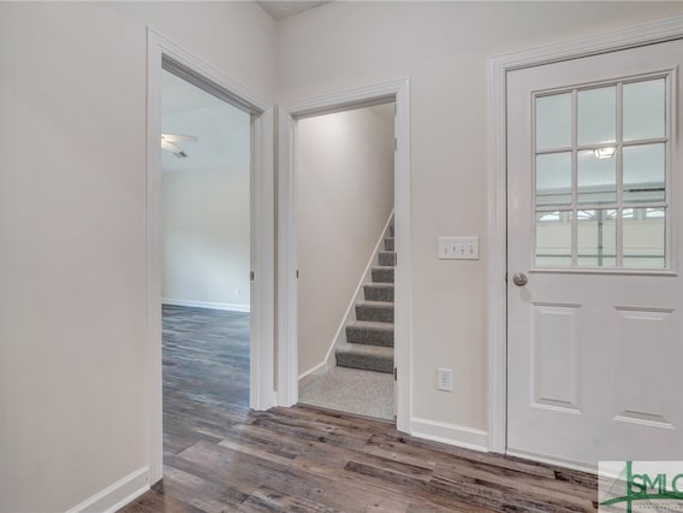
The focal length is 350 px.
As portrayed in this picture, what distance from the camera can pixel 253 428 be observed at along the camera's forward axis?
222 cm

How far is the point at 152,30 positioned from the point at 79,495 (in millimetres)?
2059

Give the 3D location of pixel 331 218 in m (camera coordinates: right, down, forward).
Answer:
(-0.10, -0.37, 3.41)

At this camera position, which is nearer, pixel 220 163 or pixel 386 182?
pixel 386 182

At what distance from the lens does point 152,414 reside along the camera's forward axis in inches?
64.8

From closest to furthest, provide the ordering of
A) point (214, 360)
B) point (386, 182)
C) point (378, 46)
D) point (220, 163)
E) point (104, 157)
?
point (104, 157)
point (378, 46)
point (214, 360)
point (386, 182)
point (220, 163)

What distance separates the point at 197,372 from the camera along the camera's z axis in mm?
3283

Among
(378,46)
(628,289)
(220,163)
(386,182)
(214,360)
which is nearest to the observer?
(628,289)

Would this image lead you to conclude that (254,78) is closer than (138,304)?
No

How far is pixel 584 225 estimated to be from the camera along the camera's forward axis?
1.83m

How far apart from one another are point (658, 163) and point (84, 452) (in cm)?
289

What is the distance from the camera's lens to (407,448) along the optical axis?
200 cm

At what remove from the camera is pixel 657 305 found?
66.7 inches

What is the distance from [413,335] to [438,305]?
25 centimetres

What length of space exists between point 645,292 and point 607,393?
54cm

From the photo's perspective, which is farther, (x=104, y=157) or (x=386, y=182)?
(x=386, y=182)

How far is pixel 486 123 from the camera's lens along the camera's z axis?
6.48ft

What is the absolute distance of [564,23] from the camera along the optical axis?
1.84 m

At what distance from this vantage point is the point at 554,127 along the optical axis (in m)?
1.89

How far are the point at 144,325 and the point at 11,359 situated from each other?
1.62 ft

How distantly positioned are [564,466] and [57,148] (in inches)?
108

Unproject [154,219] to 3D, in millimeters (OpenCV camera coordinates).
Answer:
(-909, -178, 1670)

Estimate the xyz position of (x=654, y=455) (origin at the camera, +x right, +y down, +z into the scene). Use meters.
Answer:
(1.52, 0.97, 1.70)
